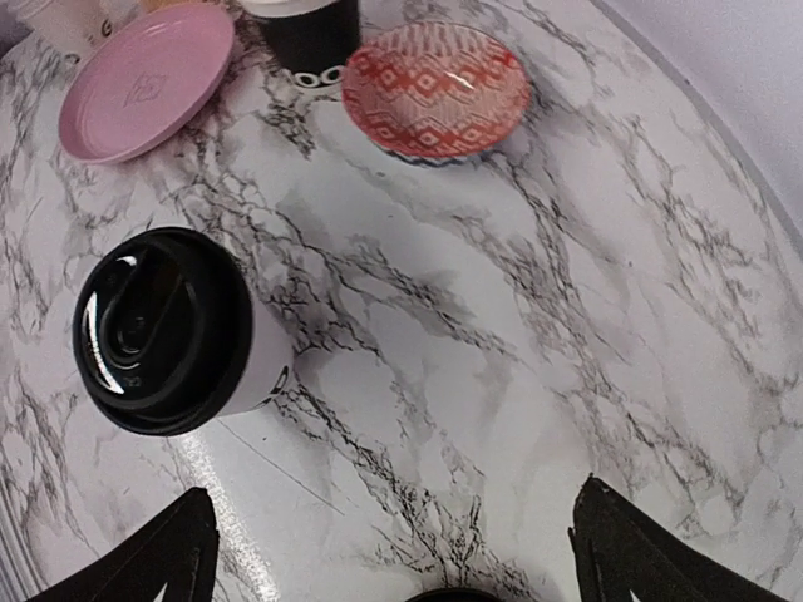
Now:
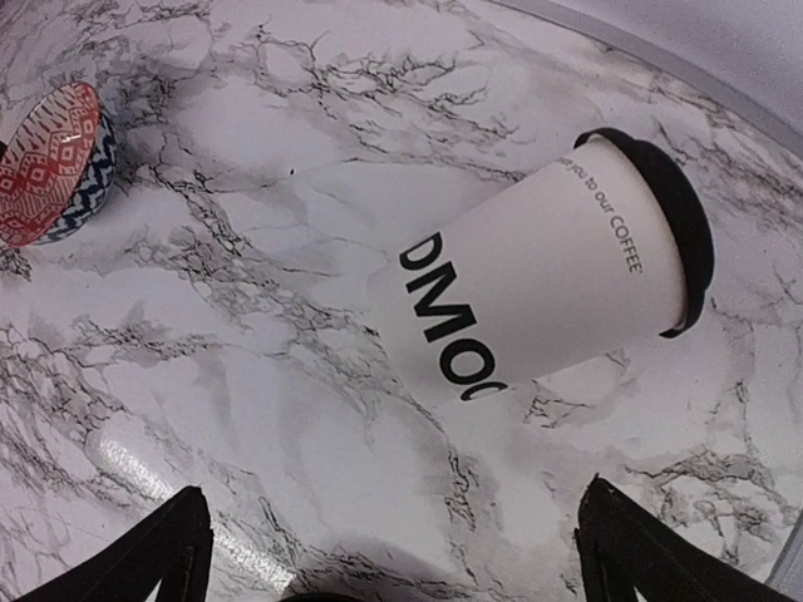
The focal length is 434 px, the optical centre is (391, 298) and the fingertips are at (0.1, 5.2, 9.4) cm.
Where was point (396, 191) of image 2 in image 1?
[686, 331]
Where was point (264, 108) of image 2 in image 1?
[625, 194]
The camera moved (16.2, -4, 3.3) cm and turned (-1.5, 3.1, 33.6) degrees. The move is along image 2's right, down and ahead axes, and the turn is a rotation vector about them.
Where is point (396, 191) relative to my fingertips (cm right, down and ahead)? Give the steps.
Match in image 1: (686, 331)
Lens distortion: too large to triangulate
Estimated depth ≈ 22.3 cm
Right of the camera = (x - centre x) · depth / focal length = (396 - 391) · 22.3 / 434 = 0.3 cm
Down from the camera = (y - centre y) · depth / focal length = (191 - 298) · 22.3 / 434 = -5.5 cm
Offset = (right, down, depth) - fingertips = (0.3, -5.5, 22.3) - (0.1, 5.2, 9.4) = (0.2, -10.7, 12.9) cm
Would closing now pinch that exact spot? no
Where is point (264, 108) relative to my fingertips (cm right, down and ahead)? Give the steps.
Match in image 1: (625, 194)
Lens distortion: too large to triangulate
Estimated depth ≈ 24.6 cm
Right of the camera ≈ -7.9 cm
Down from the camera ≈ -11.9 cm
Offset = (right, down, depth) - fingertips = (-7.9, -11.9, 24.6) - (0.1, 5.2, 9.4) = (-8.0, -17.1, 15.2) cm
Would closing now pinch that exact spot? no
